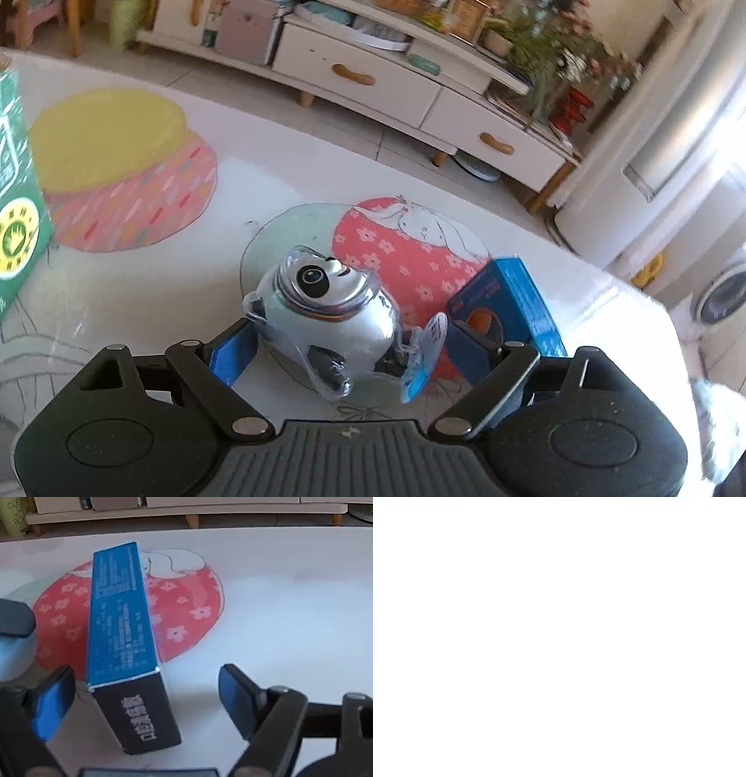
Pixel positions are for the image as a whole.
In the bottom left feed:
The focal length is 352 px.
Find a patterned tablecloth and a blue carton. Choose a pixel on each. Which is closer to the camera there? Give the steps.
Patterned tablecloth: pixel (340, 598), depth ≈ 19.2 cm
Blue carton: pixel (125, 632), depth ≈ 12.1 cm
Comparison: 12.1 < 19.2
Closer: blue carton
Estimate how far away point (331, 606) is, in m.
0.189
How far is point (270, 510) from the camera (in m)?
1.100
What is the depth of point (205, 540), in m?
0.288
